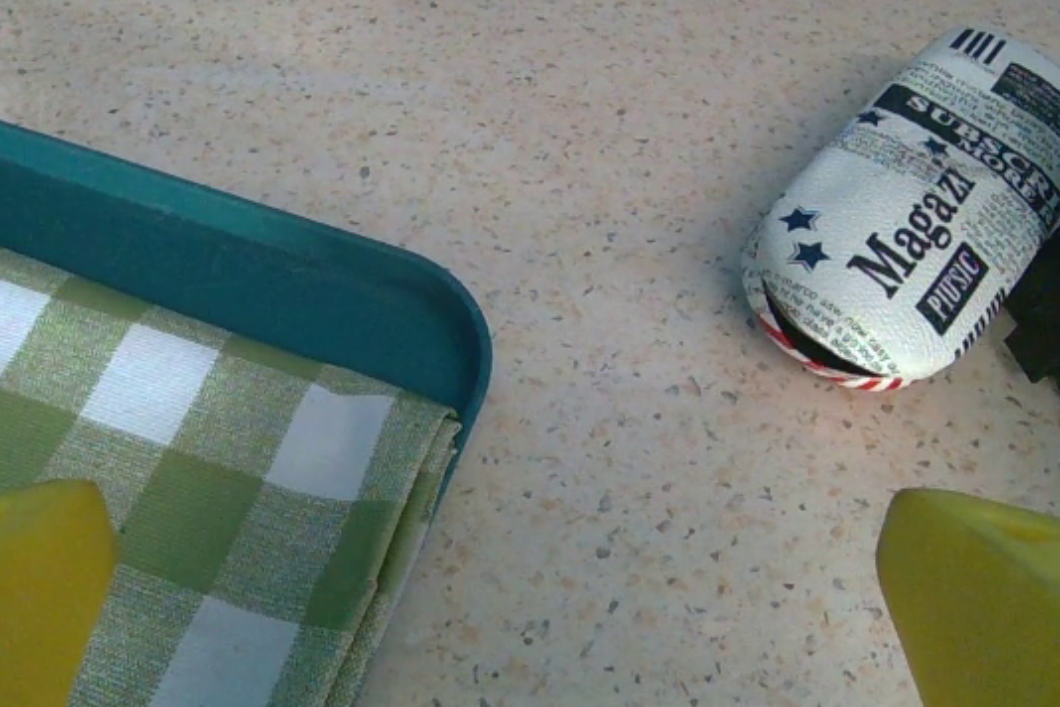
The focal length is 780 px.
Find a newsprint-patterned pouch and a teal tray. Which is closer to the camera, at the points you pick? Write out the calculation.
Newsprint-patterned pouch: at (918, 237), depth ≈ 19.0 cm
Teal tray: at (185, 249), depth ≈ 21.7 cm
Depths: 19.0 < 21.7
Closer to the camera: newsprint-patterned pouch
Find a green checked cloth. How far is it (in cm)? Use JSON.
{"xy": [86, 427], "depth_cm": 17.4}
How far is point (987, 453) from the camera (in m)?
0.193
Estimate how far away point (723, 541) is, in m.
0.174
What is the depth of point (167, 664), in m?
0.143
